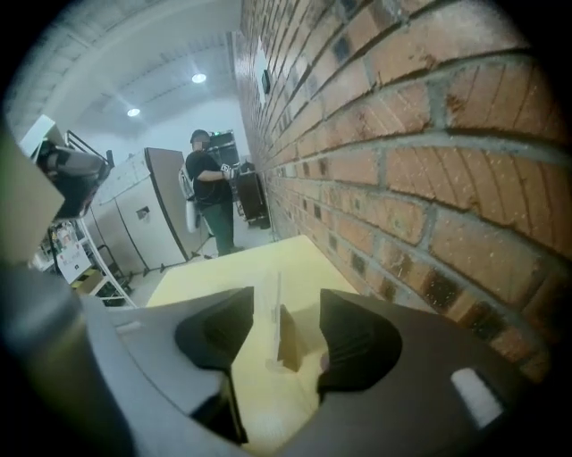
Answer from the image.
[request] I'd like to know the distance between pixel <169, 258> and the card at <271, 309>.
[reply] In the real scene, pixel <169, 258> and the card at <271, 309> are separated by 2.44 m, point to point.
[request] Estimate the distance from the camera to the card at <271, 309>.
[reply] The card at <271, 309> has a depth from the camera of 0.27 m.
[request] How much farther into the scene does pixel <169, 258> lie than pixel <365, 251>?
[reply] The camera's distance to pixel <169, 258> is greater than its distance to pixel <365, 251> by 1.56 m.
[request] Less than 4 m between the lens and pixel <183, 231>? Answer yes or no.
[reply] yes
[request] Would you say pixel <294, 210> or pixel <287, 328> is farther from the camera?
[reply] Between pixel <294, 210> and pixel <287, 328>, the greater distance from the camera belongs to pixel <294, 210>.
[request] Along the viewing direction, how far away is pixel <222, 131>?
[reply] The distance between the lens and pixel <222, 131> is 4.11 m.
